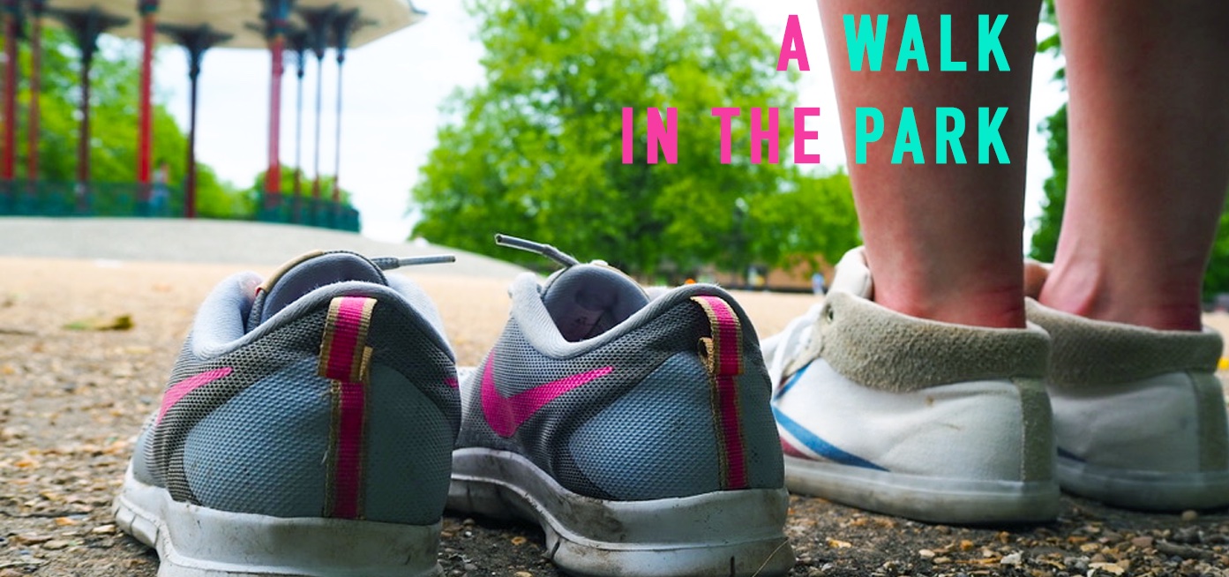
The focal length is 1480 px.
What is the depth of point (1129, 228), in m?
0.636
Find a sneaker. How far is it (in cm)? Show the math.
Pixel: (913, 411)
Edge pixels: (763, 347), (1053, 468)
Apparent span = sqrt((1053 - 763)**2 + (468 - 347)**2) = 314 px
True span ~ 12.3 cm
Distance from the camera = focal length * true span / apparent span = 1480 * 12.3 / 314 = 58.0 cm
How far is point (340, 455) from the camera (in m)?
0.445
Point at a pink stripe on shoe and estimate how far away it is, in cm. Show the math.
Pixel: (348, 398)
Edge pixels: (346, 518), (348, 296)
Apparent span = sqrt((348 - 346)**2 + (518 - 296)**2) = 222 px
True span ~ 6.7 cm
Distance from the camera = focal length * true span / apparent span = 1480 * 6.7 / 222 = 44.7 cm
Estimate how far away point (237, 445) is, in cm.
44.8
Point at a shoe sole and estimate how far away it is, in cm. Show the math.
Pixel: (925, 495)
Edge pixels: (785, 477), (1056, 510)
Apparent span = sqrt((1056 - 785)**2 + (510 - 477)**2) = 273 px
True span ~ 10.5 cm
Distance from the camera = focal length * true span / apparent span = 1480 * 10.5 / 273 = 56.9 cm
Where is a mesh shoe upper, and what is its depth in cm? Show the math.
Pixel: (293, 406)
Edge pixels: (147, 423), (455, 389)
Apparent span = sqrt((455 - 147)**2 + (423 - 389)**2) = 310 px
True span ~ 9.4 cm
Distance from the camera = focal length * true span / apparent span = 1480 * 9.4 / 310 = 44.9 cm
